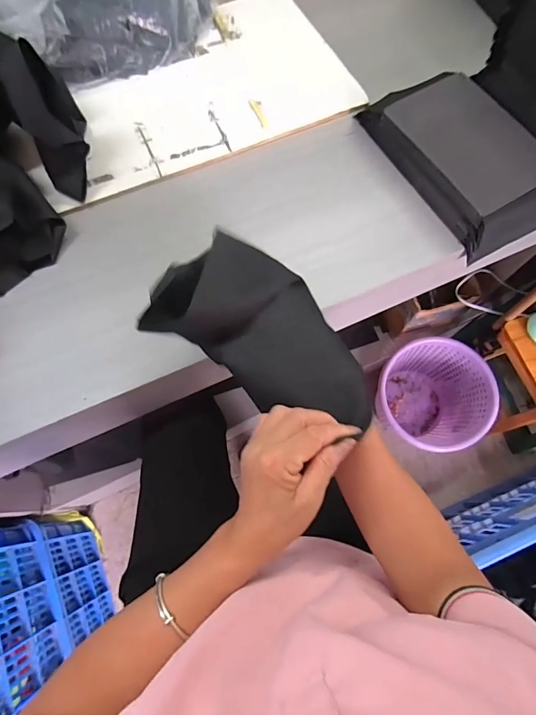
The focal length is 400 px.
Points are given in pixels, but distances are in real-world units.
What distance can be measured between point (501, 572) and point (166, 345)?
99.9cm

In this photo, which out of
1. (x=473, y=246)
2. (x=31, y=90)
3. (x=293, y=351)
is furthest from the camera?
(x=473, y=246)

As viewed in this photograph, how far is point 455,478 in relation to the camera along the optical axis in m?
1.15

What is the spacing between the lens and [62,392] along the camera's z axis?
0.48m

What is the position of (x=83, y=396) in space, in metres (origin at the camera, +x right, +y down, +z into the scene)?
(-0.227, 0.049, 0.482)

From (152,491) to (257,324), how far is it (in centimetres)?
34.4

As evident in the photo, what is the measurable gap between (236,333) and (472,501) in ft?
3.35

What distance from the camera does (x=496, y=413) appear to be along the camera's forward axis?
92.6 cm

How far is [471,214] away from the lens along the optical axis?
0.54m

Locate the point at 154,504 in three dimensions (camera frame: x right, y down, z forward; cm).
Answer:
(-16.6, 21.5, 57.0)

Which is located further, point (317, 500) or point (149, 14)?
point (149, 14)

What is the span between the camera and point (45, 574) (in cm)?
78.8

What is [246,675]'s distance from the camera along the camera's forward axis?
242 millimetres

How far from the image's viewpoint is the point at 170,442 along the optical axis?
60.0 centimetres

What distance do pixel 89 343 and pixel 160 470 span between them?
217 millimetres

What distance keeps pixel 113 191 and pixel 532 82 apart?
60.7 cm

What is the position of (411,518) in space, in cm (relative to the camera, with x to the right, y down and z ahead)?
(13.7, 15.5, 37.7)

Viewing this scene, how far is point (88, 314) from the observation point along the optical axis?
50.5cm

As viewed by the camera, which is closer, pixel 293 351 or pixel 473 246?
pixel 293 351

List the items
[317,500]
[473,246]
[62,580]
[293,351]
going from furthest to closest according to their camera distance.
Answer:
[62,580]
[473,246]
[293,351]
[317,500]

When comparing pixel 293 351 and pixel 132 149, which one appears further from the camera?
pixel 132 149

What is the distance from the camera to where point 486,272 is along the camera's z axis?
953mm

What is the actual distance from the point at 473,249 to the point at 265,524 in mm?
476
